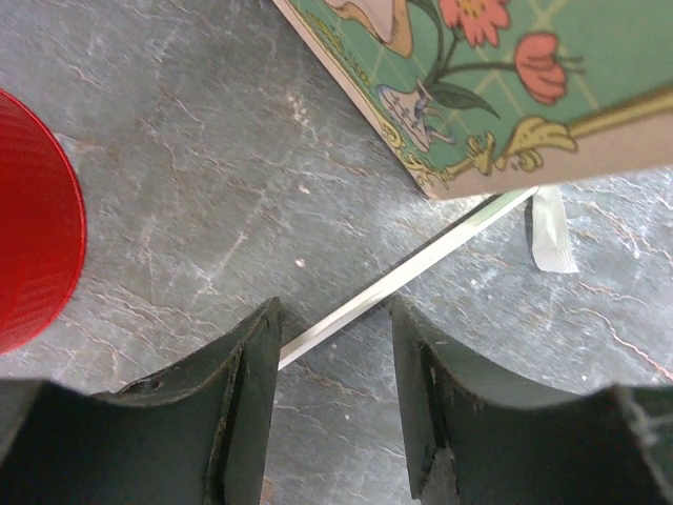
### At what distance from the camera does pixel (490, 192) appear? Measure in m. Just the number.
0.092

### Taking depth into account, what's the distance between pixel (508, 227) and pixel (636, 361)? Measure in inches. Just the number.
2.9

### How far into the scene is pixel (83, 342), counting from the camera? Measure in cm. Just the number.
15.4

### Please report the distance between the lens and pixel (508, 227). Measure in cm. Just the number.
14.9

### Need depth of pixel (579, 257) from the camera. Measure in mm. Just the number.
151

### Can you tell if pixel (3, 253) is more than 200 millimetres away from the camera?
No

